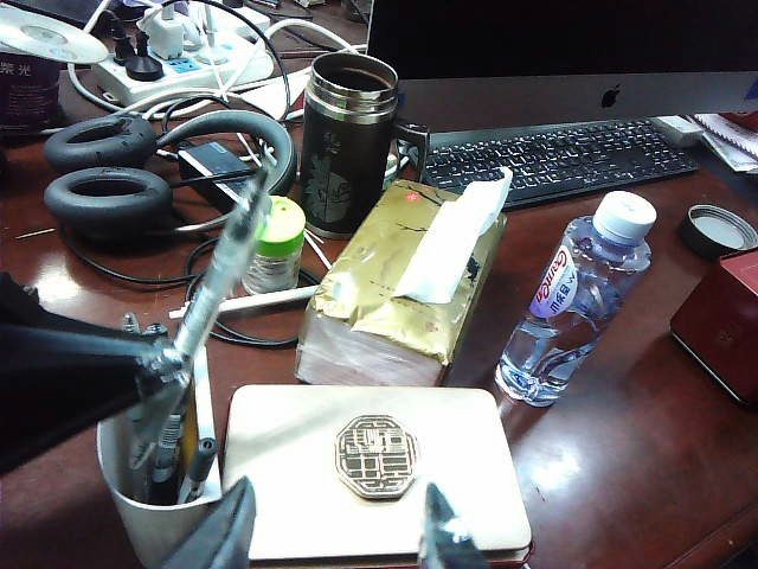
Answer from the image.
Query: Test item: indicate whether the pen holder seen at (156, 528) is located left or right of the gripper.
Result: left
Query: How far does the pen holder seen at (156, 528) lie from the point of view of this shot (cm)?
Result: 24.9 centimetres
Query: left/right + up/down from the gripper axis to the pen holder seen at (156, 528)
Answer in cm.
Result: 9.8 centimetres to the left; 14.4 centimetres down
